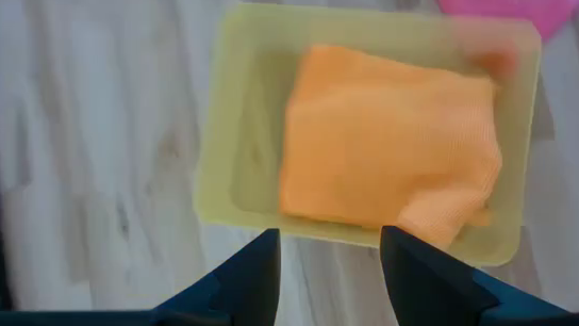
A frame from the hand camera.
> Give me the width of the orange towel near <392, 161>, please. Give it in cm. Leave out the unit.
18.1
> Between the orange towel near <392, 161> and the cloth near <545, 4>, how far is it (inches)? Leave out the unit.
8.2
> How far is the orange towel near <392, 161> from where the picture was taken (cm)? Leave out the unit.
29.0
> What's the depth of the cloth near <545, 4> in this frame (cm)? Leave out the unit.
31.3
